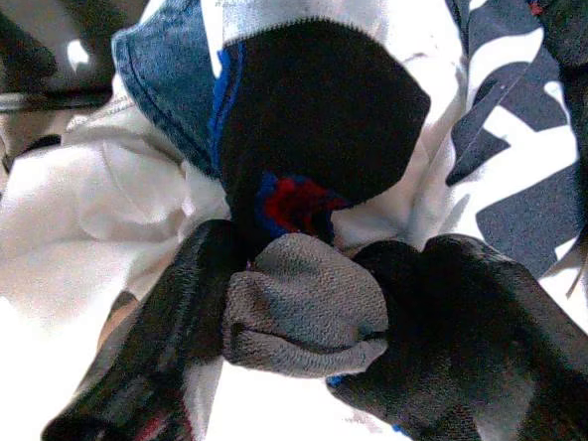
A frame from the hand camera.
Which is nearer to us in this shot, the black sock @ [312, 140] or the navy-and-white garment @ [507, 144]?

black sock

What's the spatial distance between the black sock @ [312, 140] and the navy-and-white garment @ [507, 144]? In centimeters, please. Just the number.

6.1

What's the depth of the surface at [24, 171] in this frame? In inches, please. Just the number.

5.9

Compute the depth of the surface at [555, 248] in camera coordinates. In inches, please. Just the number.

4.5

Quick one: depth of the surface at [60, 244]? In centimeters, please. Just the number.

14.9

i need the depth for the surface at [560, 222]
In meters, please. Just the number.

0.114

